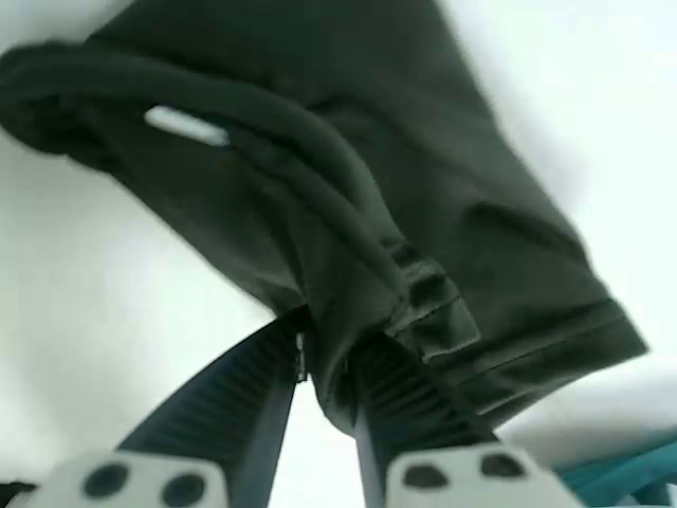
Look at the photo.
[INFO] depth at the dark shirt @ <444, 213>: 17.5 centimeters
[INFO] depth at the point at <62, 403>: 22.7 centimeters
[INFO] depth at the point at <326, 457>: 23.9 centimeters
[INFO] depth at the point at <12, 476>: 24.9 centimeters
